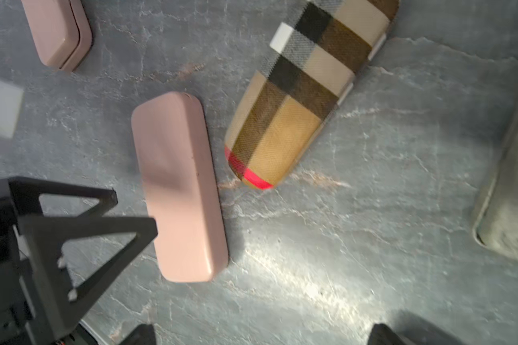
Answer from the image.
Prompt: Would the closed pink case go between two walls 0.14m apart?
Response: Yes.

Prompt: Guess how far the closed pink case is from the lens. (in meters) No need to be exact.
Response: 0.24m.

